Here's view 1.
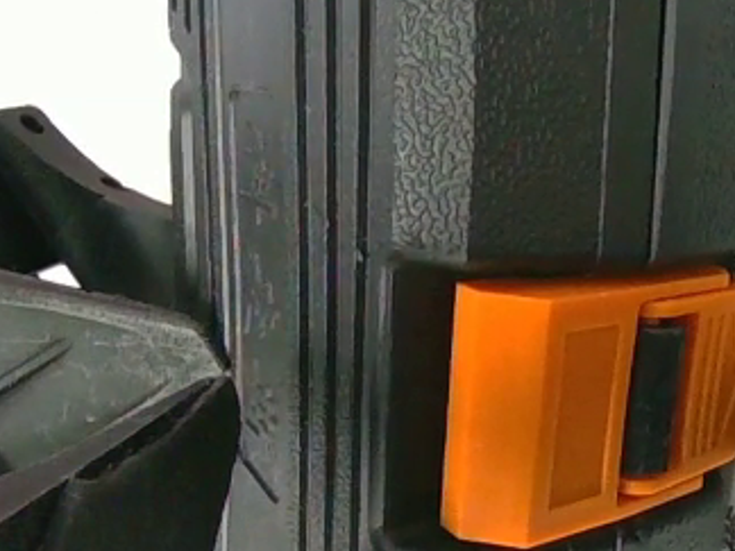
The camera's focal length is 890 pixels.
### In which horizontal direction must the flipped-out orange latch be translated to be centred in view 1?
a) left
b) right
a

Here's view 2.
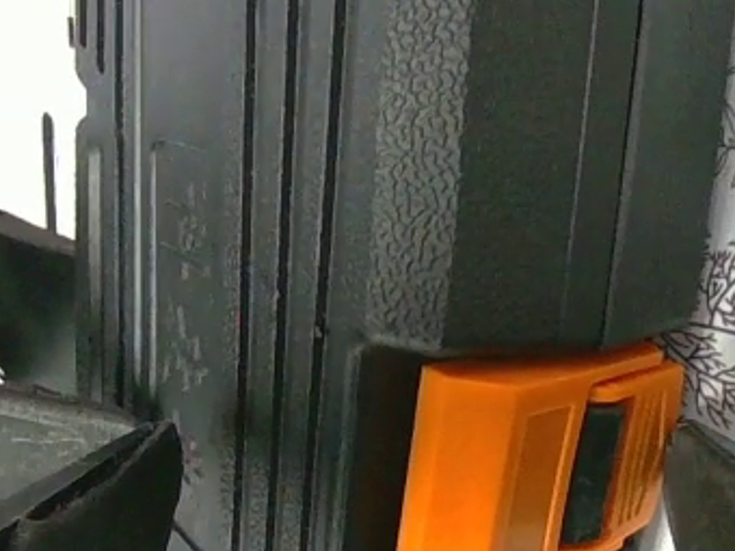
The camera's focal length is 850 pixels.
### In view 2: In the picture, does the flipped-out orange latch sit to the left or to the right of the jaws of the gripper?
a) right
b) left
a

